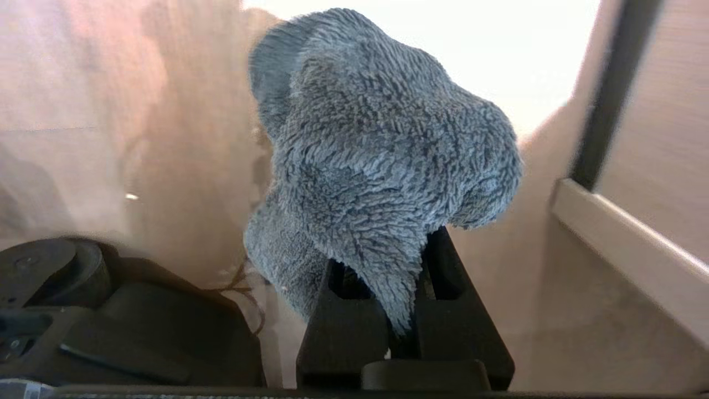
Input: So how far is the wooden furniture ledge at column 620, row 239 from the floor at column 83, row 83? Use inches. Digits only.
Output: 25.4
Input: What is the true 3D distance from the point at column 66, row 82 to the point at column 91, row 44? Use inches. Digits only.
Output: 2.1
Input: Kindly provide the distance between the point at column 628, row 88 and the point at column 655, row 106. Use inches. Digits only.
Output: 1.6
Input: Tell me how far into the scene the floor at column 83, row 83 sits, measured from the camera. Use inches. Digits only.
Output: 15.7
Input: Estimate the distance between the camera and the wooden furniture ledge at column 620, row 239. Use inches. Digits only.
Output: 16.5
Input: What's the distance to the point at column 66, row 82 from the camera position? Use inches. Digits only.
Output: 15.6
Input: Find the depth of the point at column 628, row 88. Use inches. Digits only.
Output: 16.1
